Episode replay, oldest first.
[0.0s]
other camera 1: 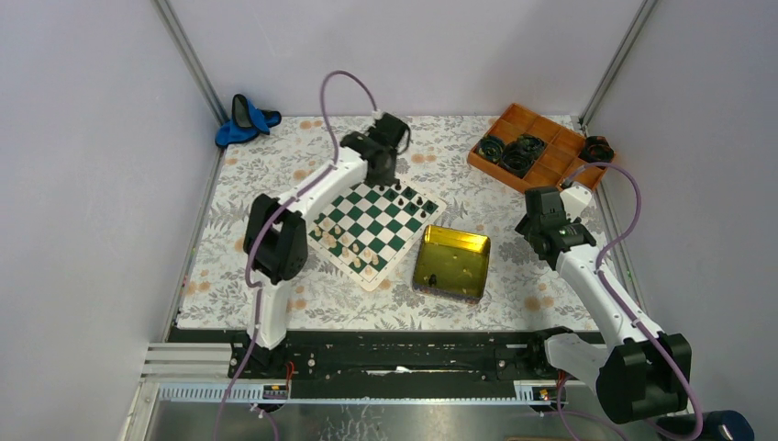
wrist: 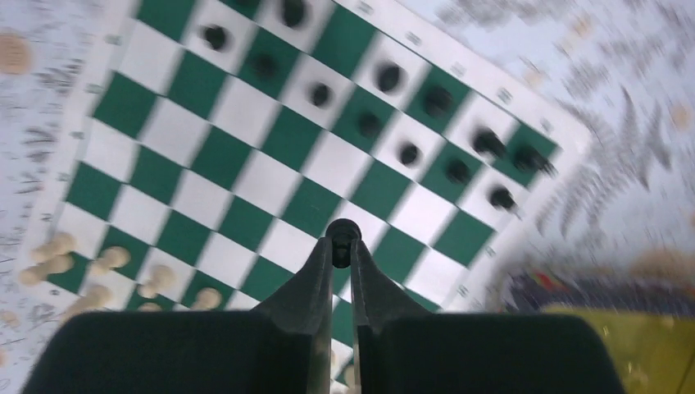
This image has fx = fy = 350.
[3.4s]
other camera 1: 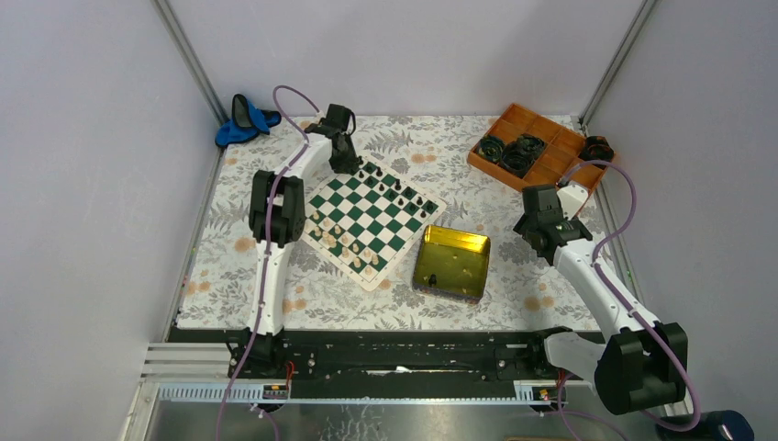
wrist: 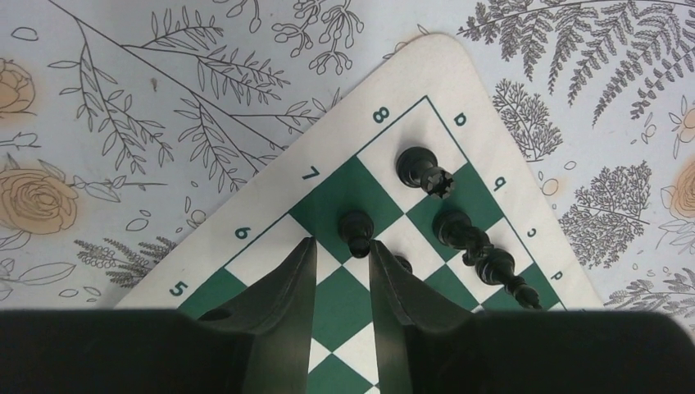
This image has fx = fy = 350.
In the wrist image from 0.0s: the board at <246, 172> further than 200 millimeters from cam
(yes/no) yes
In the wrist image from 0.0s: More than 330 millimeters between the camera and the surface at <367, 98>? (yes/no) no
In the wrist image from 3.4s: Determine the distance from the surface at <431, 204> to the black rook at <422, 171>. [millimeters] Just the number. 25
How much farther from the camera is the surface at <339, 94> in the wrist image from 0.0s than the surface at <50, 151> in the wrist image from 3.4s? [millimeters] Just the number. 119
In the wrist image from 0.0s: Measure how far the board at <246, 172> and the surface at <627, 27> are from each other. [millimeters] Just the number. 276
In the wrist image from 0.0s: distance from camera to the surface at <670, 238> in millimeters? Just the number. 269
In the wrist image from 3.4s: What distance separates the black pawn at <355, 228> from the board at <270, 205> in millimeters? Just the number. 37
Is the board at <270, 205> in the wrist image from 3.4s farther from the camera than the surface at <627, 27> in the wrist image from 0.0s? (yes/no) no
